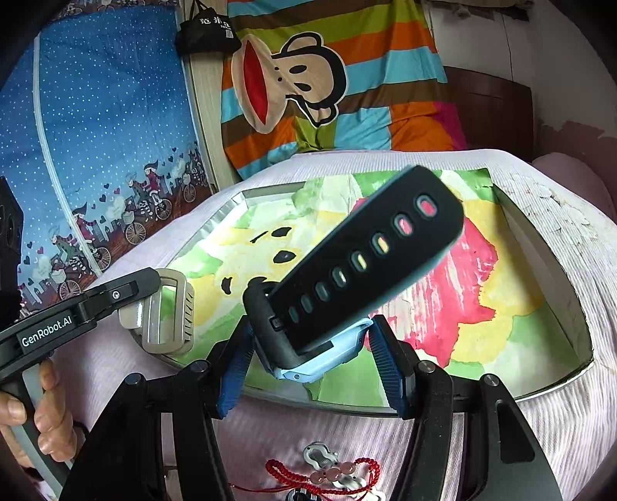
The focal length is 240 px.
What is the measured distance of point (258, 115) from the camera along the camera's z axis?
1091 millimetres

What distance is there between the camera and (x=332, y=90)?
3.538ft

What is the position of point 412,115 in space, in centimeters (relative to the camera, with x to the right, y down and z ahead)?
(51.4, -72.6, 94.5)

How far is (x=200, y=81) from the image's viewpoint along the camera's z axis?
0.921 meters

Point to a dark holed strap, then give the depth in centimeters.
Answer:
(358, 262), 7.0 centimeters

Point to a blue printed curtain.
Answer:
(96, 154)

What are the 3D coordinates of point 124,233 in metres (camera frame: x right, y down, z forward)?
(-0.720, -0.104, 0.712)

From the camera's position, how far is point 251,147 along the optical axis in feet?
3.887

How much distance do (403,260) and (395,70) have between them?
1.387m

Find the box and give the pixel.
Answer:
[552,266]

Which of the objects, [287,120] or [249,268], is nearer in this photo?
[249,268]

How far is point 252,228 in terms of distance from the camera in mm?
291

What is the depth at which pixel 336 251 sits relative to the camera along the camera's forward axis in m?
0.074

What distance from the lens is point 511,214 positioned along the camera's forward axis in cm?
18.3

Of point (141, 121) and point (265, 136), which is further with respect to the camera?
point (265, 136)

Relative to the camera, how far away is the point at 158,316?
0.154 m

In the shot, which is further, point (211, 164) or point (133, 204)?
point (211, 164)

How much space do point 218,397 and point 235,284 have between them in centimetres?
16.4

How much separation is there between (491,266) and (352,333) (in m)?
0.159

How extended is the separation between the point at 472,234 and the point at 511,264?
5.4 cm
